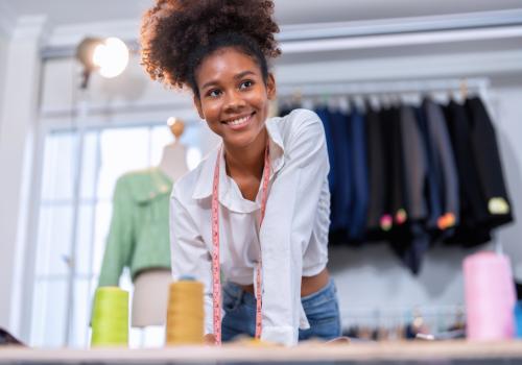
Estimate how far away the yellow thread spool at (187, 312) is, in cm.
115.0
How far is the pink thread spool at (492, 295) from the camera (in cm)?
107.7
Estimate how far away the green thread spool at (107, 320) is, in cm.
129.0
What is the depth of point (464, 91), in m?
3.906
